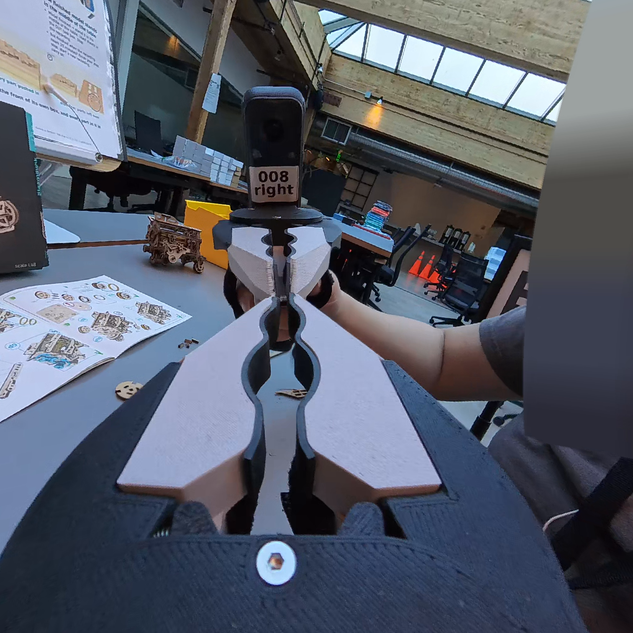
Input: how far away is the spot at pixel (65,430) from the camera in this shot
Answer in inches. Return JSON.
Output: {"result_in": 8.6}
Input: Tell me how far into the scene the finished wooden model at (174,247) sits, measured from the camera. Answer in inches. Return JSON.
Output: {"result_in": 22.2}
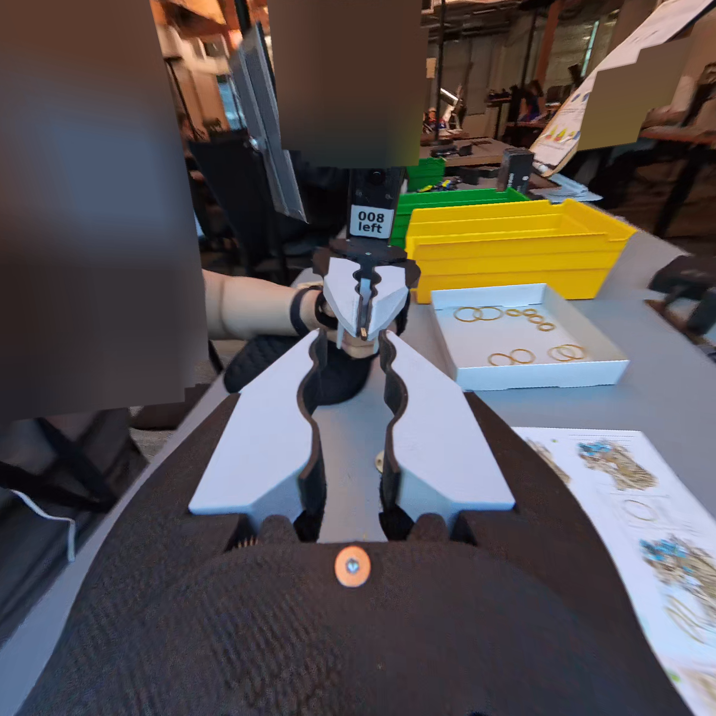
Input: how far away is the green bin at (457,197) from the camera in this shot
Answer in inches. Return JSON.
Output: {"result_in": 30.5}
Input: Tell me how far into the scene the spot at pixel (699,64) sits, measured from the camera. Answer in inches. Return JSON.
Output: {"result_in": 139.3}
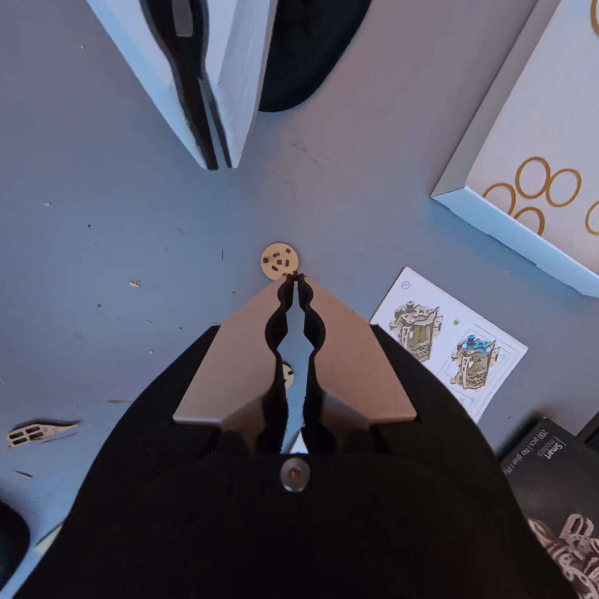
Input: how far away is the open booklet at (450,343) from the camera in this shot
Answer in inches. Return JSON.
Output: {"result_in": 8.2}
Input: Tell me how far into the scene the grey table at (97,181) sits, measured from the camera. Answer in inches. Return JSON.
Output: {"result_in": 6.0}
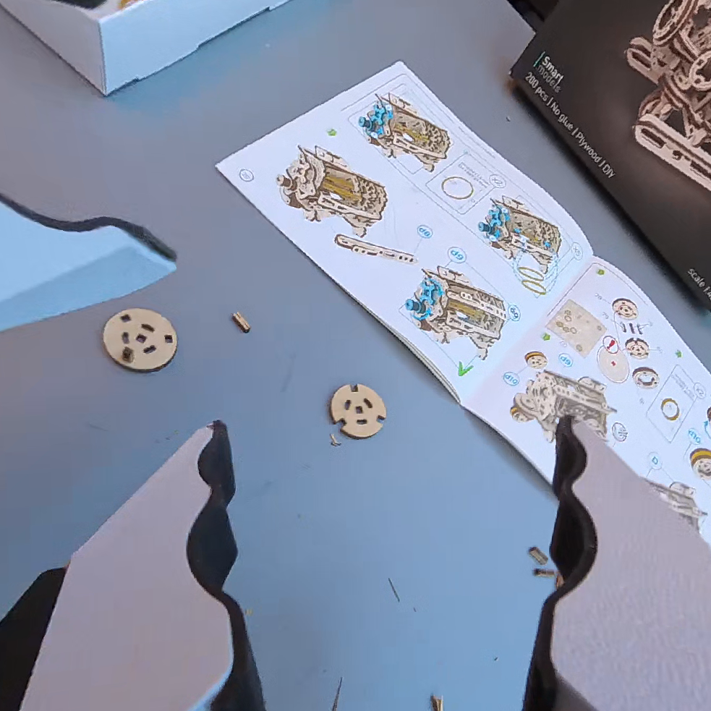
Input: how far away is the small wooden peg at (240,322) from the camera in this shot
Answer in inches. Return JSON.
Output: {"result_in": 9.9}
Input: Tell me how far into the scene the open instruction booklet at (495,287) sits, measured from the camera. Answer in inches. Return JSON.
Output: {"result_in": 11.9}
